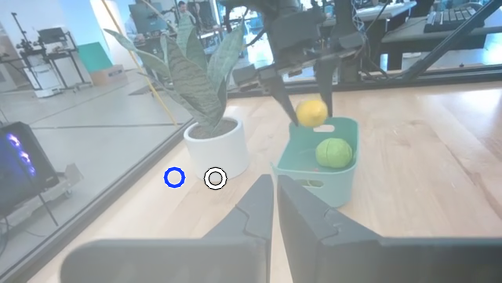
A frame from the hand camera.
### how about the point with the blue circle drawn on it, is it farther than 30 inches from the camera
No

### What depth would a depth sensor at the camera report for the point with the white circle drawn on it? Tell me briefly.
I'd estimate 15.6 inches.

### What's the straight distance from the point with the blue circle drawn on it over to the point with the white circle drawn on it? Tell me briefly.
About 3.3 inches apart.

